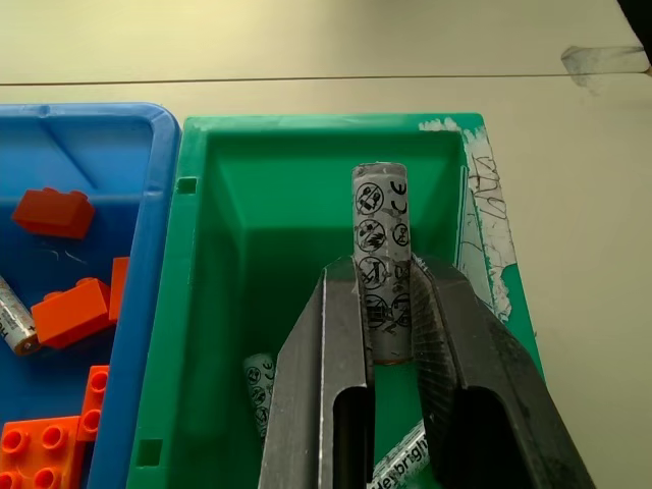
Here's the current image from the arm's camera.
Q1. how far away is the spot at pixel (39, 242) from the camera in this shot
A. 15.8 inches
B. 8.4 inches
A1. B.

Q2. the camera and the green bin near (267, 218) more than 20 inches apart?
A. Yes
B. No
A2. B.

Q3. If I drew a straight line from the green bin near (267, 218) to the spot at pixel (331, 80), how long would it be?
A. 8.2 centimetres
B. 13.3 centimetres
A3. B.

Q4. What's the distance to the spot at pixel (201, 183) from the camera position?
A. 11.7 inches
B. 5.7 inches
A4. B.

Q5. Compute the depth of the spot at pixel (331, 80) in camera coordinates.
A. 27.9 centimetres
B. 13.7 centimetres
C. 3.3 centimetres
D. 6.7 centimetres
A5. A.

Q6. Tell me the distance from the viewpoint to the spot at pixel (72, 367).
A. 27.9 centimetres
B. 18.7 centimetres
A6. B.

